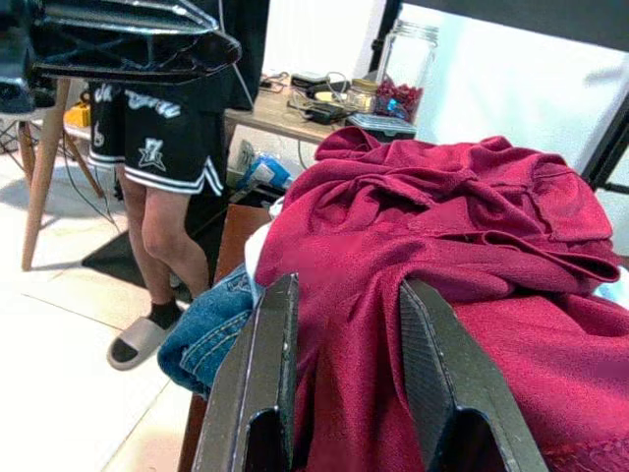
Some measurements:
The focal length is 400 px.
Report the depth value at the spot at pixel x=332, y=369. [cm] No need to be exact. 11cm
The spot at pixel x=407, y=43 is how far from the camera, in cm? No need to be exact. 93cm
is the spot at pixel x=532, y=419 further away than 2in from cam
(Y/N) Y
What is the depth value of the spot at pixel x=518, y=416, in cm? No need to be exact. 6cm
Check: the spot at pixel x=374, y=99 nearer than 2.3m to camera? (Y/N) Y
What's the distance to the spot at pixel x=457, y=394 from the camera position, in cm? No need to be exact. 7cm
